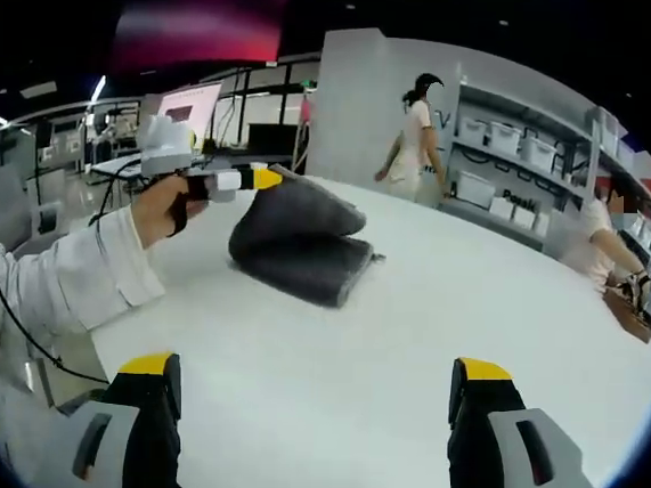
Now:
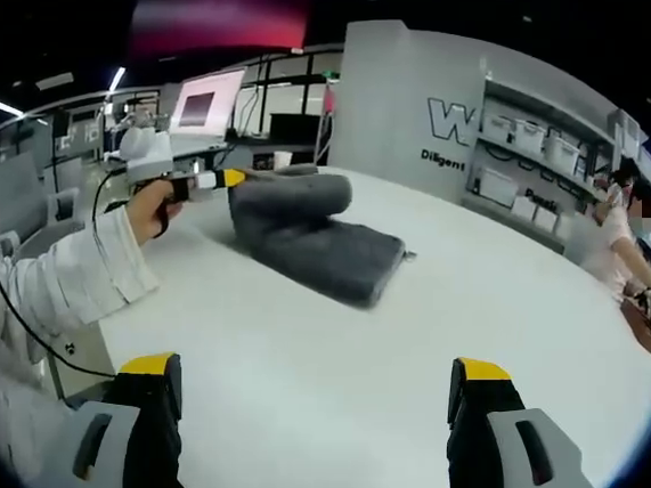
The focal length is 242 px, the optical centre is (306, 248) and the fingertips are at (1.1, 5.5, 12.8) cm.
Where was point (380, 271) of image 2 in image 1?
[348, 274]
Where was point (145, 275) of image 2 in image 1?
[149, 280]
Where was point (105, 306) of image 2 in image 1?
[107, 309]
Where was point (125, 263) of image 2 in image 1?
[129, 266]
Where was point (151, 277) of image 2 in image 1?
[155, 283]
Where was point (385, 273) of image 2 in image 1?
[353, 274]
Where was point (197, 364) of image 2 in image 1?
[194, 371]
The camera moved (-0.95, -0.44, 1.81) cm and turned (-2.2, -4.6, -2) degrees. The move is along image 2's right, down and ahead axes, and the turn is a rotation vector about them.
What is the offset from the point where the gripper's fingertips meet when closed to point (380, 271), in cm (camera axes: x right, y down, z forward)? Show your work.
Same point in image 1: (348, 274)
Lens distortion: too large to triangulate
Depth ≈ 31.4 cm
Right of the camera ≈ 9.9 cm
Down from the camera ≈ 3.1 cm
Offset = (right, down, depth) − fingertips = (9.9, 3.1, 31.4) − (1.1, 5.5, 12.8) = (8.8, -2.4, 18.6) cm
Between the fingers? no
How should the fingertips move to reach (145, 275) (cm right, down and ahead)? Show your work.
Same point in image 1: (149, 280)
Lens distortion: too large to triangulate
Depth ≈ 24.9 cm
Right of the camera ≈ -19.9 cm
Down from the camera ≈ 3.3 cm
Offset = (right, down, depth) − fingertips = (-19.9, 3.3, 24.9) − (1.1, 5.5, 12.8) = (-21.0, -2.2, 12.1) cm
Between the fingers? no
